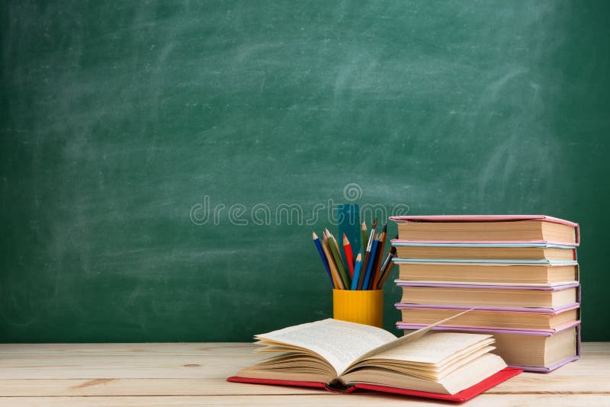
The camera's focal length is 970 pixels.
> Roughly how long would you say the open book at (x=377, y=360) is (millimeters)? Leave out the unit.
301
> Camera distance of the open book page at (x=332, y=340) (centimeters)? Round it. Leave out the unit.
105
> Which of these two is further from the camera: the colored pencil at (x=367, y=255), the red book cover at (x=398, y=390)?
colored pencil
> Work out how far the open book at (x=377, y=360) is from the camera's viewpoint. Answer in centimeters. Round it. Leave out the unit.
98
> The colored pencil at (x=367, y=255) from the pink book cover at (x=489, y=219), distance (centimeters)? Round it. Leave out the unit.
18
